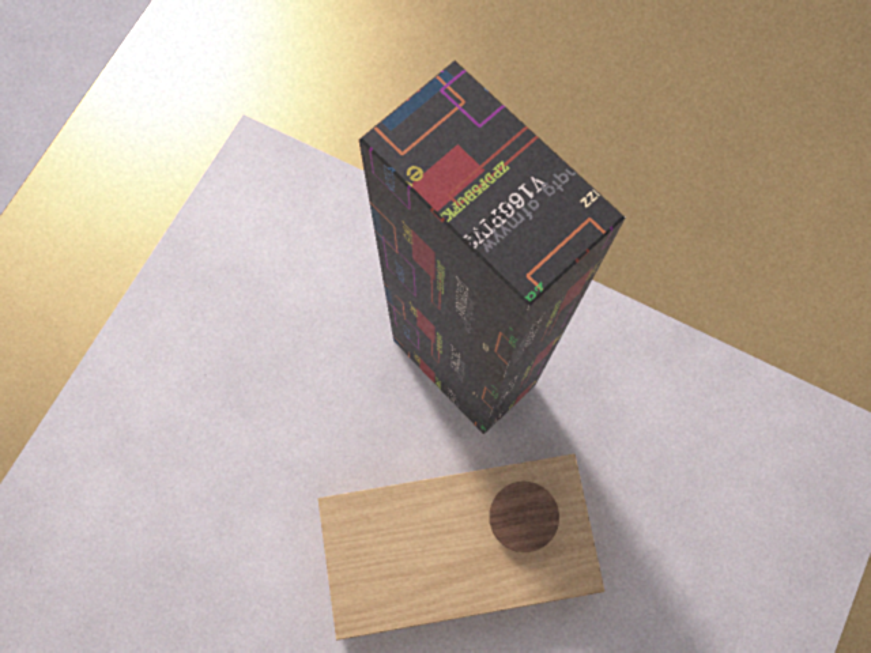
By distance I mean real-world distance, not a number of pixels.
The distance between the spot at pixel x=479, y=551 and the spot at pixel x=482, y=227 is 20.2cm.
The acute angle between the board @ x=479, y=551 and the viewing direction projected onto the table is 80°.
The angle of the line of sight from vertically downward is 16°.
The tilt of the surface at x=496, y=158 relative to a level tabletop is 0°.
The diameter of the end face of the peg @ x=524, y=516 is 3.1cm.
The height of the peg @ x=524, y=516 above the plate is 0.7cm.
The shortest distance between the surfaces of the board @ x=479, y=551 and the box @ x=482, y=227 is 1.8cm.
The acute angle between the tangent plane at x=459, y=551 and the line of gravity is 90°.
